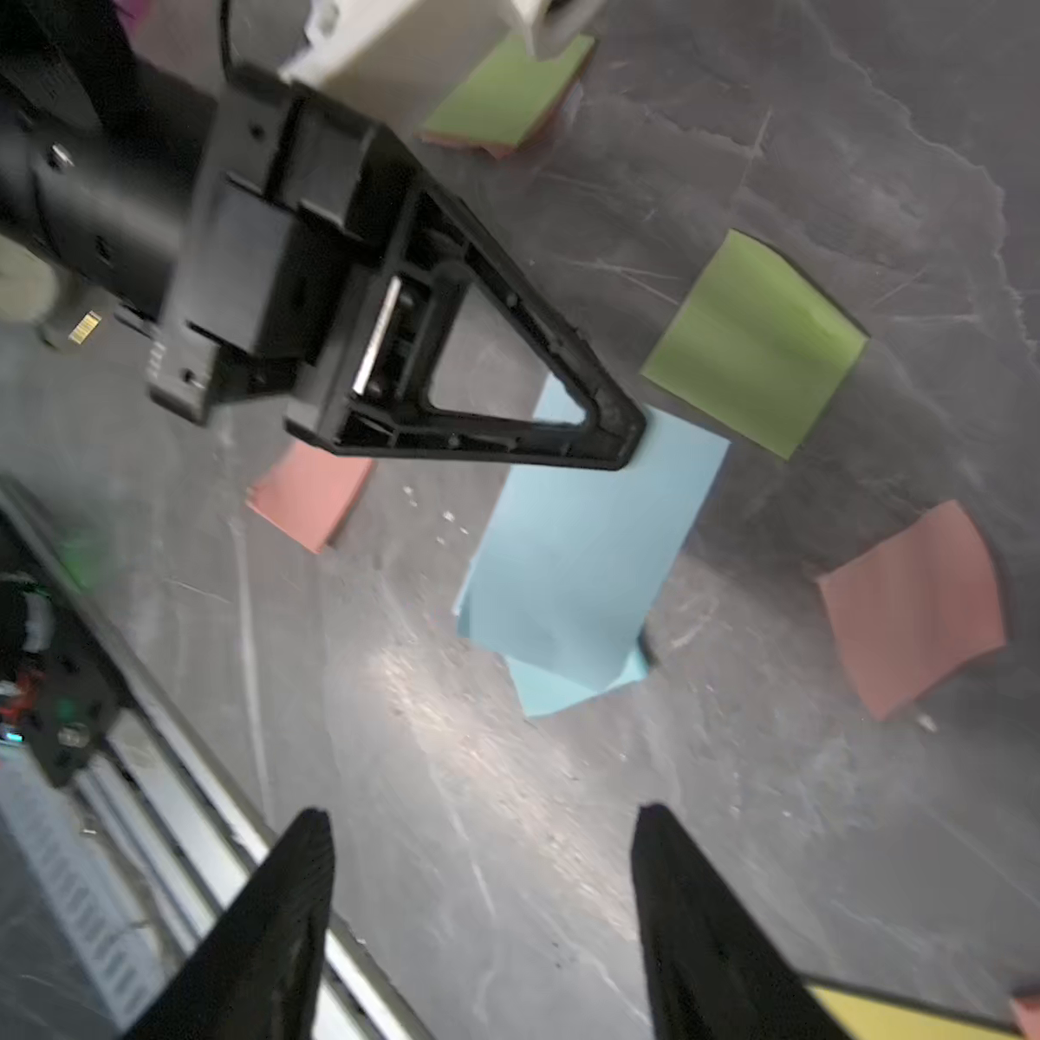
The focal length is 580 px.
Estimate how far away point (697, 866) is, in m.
0.078
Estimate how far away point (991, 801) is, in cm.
20.7
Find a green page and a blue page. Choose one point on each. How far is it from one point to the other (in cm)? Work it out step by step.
Green page: pixel (756, 352), depth ≈ 25.8 cm
Blue page: pixel (582, 539), depth ≈ 16.0 cm
Gap across the image ≈ 12.0 cm
Depth gap = 25.8 - 16.0 = 9.8 cm
Total distance = sqrt(gap across the image^2 + depth gap^2) = sqrt(12.0^2 + 9.8^2) = 15.5 cm
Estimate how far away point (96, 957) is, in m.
0.335
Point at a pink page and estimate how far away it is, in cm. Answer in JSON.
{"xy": [912, 601], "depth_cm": 22.4}
